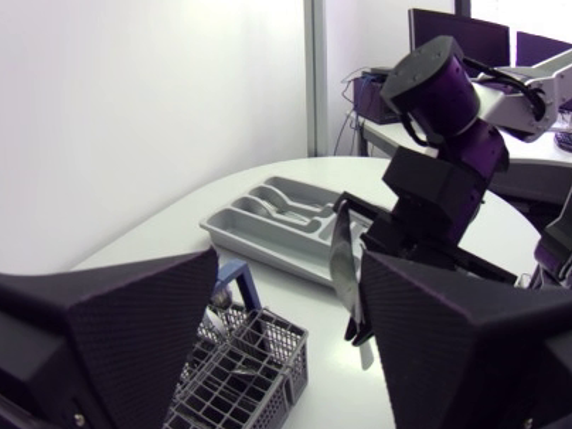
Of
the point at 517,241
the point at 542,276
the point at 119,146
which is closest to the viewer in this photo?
the point at 542,276

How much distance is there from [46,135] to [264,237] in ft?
1.763

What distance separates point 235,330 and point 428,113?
292 mm

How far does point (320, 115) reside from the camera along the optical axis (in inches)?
42.31

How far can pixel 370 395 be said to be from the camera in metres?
0.381

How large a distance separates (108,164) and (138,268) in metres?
0.750

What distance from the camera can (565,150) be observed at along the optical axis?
105.0 cm

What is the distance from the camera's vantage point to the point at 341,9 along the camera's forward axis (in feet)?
5.042

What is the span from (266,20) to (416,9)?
2.009ft

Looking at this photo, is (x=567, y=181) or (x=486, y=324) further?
(x=567, y=181)

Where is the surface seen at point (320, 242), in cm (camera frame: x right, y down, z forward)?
(6.8, 5.6, 62.7)

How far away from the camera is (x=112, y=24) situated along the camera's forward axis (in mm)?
574

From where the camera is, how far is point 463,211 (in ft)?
0.680

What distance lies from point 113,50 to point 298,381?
760mm

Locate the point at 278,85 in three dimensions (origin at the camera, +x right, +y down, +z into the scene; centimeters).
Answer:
(-3.5, -51.7, 121.9)

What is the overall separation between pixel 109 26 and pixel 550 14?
2.671m

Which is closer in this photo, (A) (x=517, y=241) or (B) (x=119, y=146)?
(A) (x=517, y=241)

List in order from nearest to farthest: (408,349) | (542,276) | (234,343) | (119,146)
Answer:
(408,349), (234,343), (542,276), (119,146)

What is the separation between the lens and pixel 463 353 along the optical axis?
0.144 feet

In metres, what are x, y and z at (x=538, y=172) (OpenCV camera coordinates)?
(1.780, -0.241, 1.741)

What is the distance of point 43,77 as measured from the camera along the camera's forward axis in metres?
0.478

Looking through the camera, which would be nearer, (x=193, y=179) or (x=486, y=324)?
(x=486, y=324)

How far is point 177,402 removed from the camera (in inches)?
10.52
